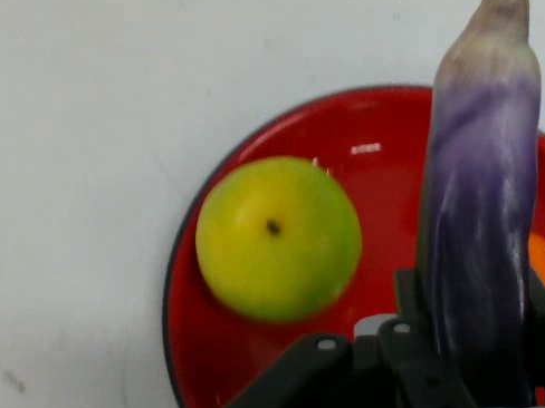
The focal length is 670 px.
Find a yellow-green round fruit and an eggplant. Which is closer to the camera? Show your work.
Yellow-green round fruit: at (278, 238), depth: about 31.1 cm
Eggplant: at (479, 187), depth: about 15.3 cm
Comparison: 15.3 < 31.1
Closer: eggplant
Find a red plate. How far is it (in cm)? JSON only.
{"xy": [364, 134], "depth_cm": 37.6}
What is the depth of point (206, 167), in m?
0.381
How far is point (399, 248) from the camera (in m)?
0.368
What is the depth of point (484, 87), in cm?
15.2
